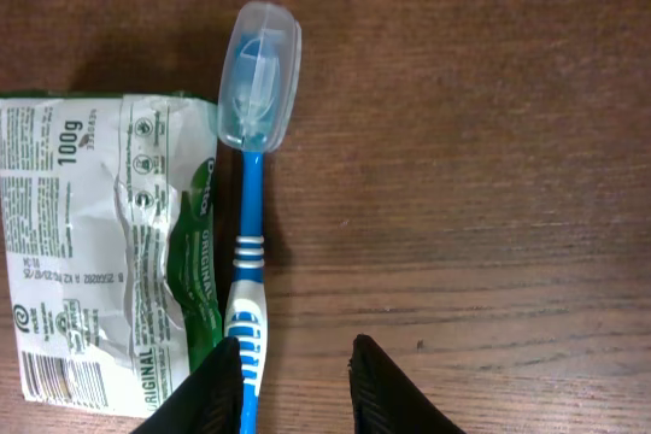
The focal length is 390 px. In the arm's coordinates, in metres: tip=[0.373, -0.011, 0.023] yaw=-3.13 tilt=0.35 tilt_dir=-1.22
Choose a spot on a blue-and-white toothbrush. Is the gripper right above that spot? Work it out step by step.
Blue-and-white toothbrush: at (259, 76)
Spot straight below the gripper: (309, 311)
Gap right in the image ≈ -0.011 m
Gap up in the image ≈ 0.068 m
Image right, in the arm's axes = (cos(yaw), sin(yaw)) = (cos(-3.13), sin(-3.13)) = (-1.000, -0.012)
Image up, in the arm's axes = (-sin(yaw), cos(yaw)) = (0.012, -1.000)
Move = gap right * image right + gap up * image up = -0.011 * (-1.000, -0.012) + 0.068 * (0.012, -1.000) = (0.012, -0.068) m
Target = tip + move = (0.373, -0.011) + (0.012, -0.068) = (0.385, -0.079) m
Length of the move = sqrt(0.012^2 + (-0.068)^2) = 0.069 m
Lined up (within 0.02 m)? 0.069 >= 0.02, so no
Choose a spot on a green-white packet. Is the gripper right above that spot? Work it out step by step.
Green-white packet: at (107, 157)
Spot straight below the gripper: (309, 311)
Gap right in the image ≈ -0.046 m
Gap up in the image ≈ 0.049 m
Image right, in the arm's axes = (cos(yaw), sin(yaw)) = (cos(-3.13), sin(-3.13)) = (-1.000, -0.012)
Image up, in the arm's axes = (-sin(yaw), cos(yaw)) = (0.012, -1.000)
Move = gap right * image right + gap up * image up = -0.046 * (-1.000, -0.012) + 0.049 * (0.012, -1.000) = (0.047, -0.048) m
Target = tip + move = (0.373, -0.011) + (0.047, -0.048) = (0.420, -0.059) m
Length of the move = sqrt(0.047^2 + (-0.048)^2) = 0.067 m
Lined up (within 0.02 m)? 0.067 >= 0.02, so no
